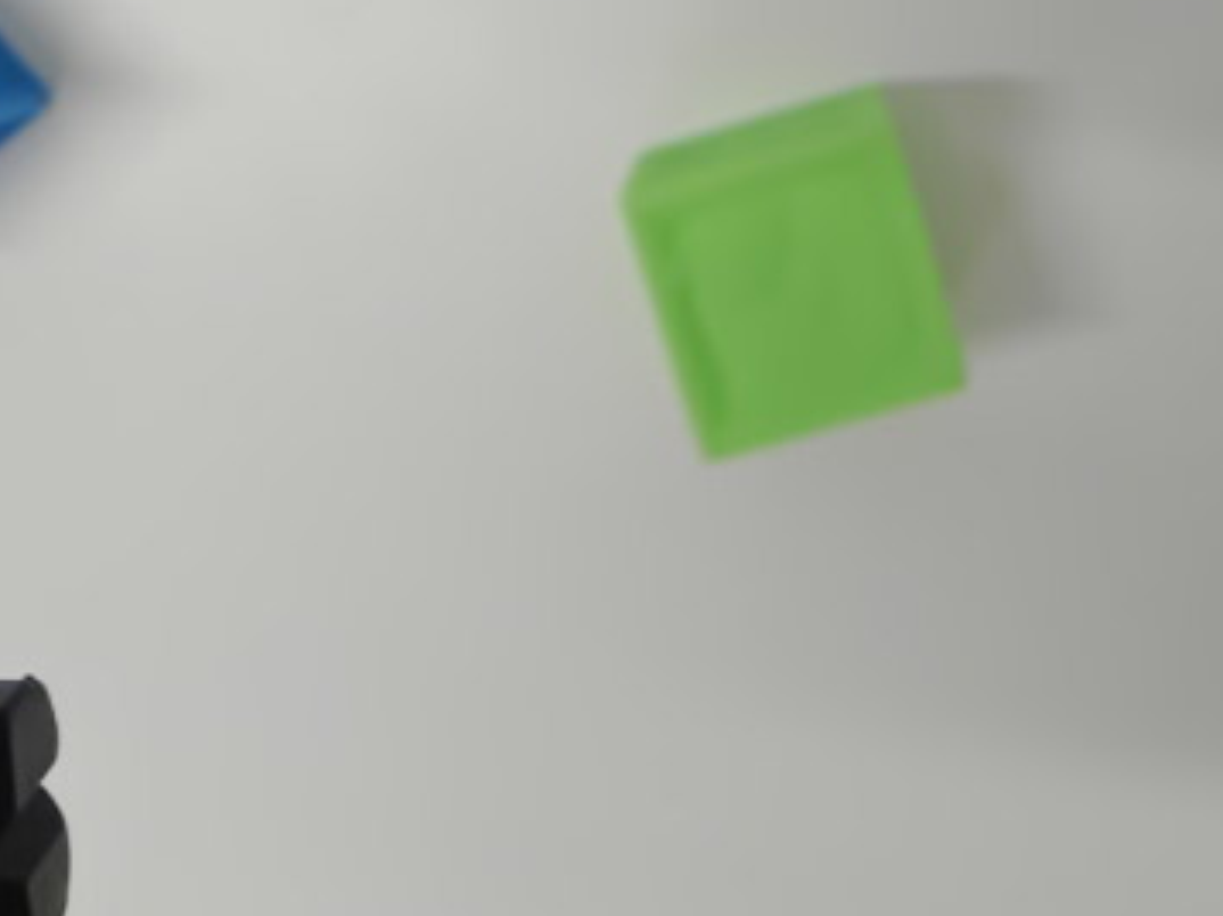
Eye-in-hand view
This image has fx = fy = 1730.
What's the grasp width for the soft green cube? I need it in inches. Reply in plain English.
From the image, the width of the soft green cube is estimated at 2.1 inches.
